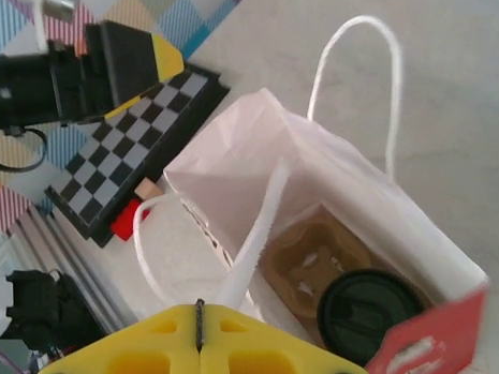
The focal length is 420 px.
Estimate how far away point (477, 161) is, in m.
0.487
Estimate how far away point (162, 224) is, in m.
0.669
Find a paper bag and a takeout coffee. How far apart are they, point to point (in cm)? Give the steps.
Paper bag: at (412, 362), depth ~ 28.0 cm
Takeout coffee: at (369, 313), depth ~ 35.4 cm
Gap across the image ~ 0.9 cm
Depth gap = 35.4 - 28.0 = 7.4 cm
Total distance = sqrt(gap across the image**2 + depth gap**2) = sqrt(0.9**2 + 7.4**2) = 7.5 cm
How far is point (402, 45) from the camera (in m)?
0.616
